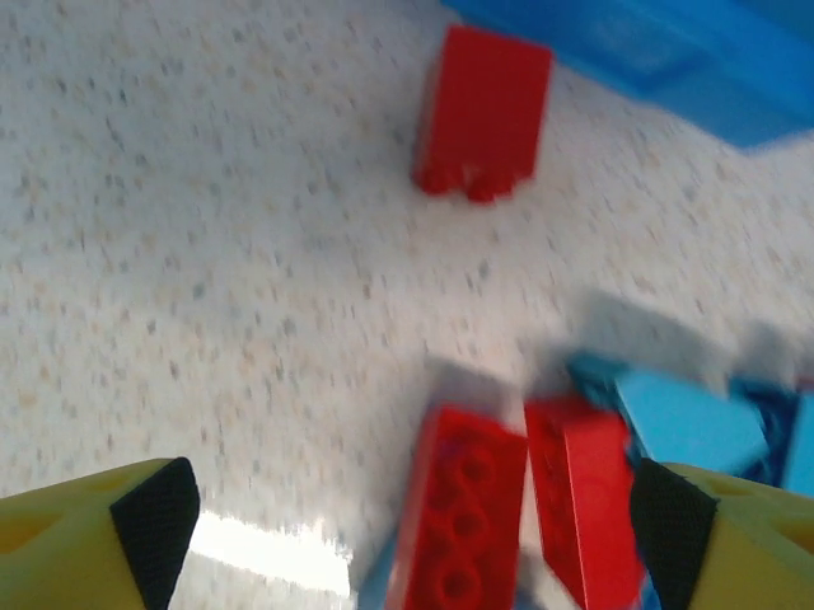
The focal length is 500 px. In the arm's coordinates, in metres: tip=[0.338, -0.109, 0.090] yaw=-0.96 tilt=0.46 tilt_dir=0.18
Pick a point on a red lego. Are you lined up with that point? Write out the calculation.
Red lego: pixel (487, 83)
Where the gripper would land: (368, 393)
Gap right in the picture ≈ 0.030 m
Gap up in the picture ≈ 0.093 m
Picture right, in the arm's axes = (cos(yaw), sin(yaw)) = (cos(-0.96), sin(-0.96)) = (0.574, -0.819)
Picture up, in the arm's axes = (-sin(yaw), cos(yaw)) = (0.819, 0.574)
Move = gap right · picture right + gap up · picture up = 0.030 · (0.574, -0.819) + 0.093 · (0.819, 0.574) = (0.093, 0.029) m
Target = tip + move = (0.338, -0.109) + (0.093, 0.029) = (0.431, -0.080) m
Distance to move = √(0.093² + 0.029²) = 0.097 m
Lined up (within 0.02 m)? 0.097 ≥ 0.02, so no
